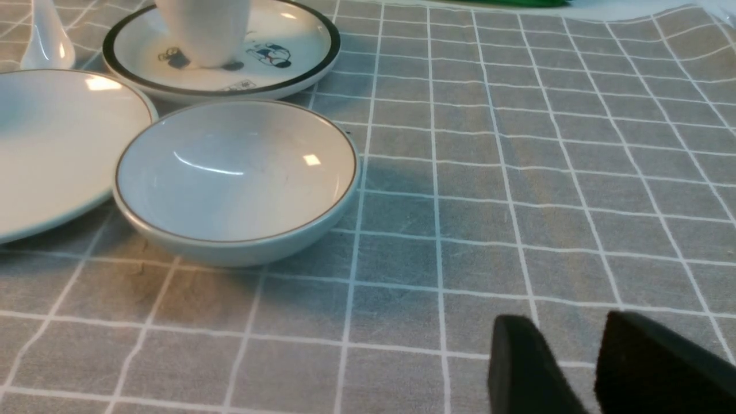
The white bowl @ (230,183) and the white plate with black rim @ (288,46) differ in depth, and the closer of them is the white bowl.
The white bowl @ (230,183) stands 4.2 cm high.
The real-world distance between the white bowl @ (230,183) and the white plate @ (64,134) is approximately 12.3 cm.
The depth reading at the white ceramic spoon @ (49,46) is 41.8 cm.
